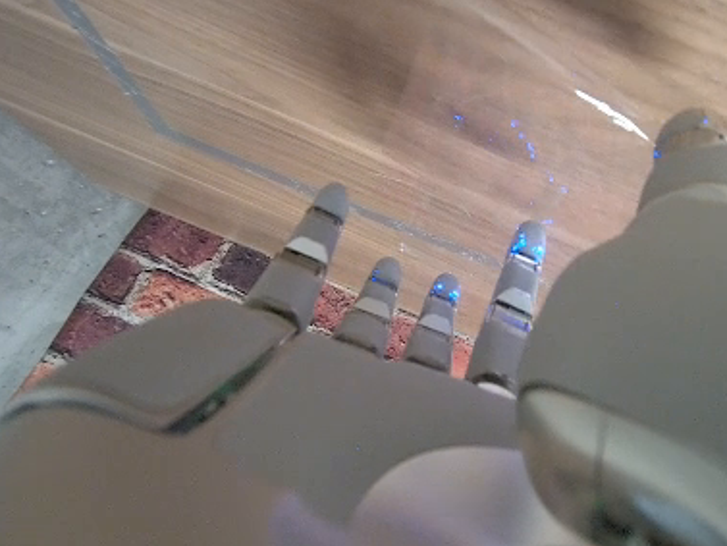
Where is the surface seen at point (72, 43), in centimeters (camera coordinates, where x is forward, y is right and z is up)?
(32.0, -17.9, 13.6)

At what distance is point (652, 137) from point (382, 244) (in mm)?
265

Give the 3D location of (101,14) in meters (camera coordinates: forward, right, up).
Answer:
(0.272, -0.139, 0.132)

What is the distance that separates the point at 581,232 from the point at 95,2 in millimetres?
293

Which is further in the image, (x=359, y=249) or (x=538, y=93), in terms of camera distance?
(x=359, y=249)

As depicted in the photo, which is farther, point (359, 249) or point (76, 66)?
point (359, 249)

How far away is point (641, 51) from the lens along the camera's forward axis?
0.421 ft

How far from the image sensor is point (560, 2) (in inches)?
5.10

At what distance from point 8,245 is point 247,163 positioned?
0.390m

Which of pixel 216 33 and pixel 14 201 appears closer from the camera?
pixel 216 33

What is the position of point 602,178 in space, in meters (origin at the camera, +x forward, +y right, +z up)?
(0.189, 0.117, 0.043)

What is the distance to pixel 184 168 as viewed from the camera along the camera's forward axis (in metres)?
0.442

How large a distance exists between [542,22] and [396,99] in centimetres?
8.7

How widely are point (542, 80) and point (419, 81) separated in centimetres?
5.8

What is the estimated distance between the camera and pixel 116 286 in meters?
0.624

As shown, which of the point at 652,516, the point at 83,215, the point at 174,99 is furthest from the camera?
the point at 83,215

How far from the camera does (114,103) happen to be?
1.238 ft

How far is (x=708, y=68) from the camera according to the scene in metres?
0.121

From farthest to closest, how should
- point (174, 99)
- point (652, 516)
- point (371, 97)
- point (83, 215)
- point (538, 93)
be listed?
point (83, 215), point (174, 99), point (371, 97), point (538, 93), point (652, 516)

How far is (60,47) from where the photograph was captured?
0.333m

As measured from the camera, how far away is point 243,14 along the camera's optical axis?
0.702 feet

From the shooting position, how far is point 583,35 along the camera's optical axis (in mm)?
135

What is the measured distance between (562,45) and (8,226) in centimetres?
64.4
